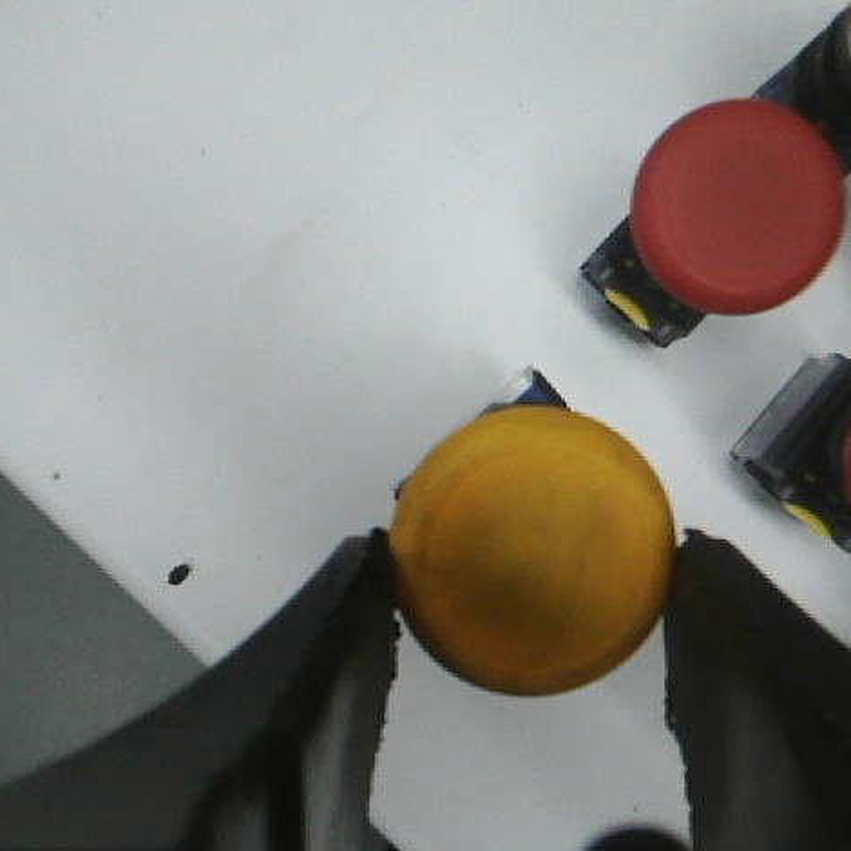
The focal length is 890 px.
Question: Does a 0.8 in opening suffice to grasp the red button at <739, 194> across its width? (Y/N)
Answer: N

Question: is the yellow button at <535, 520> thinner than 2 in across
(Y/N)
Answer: Y

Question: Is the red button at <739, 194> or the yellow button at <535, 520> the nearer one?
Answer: yellow button

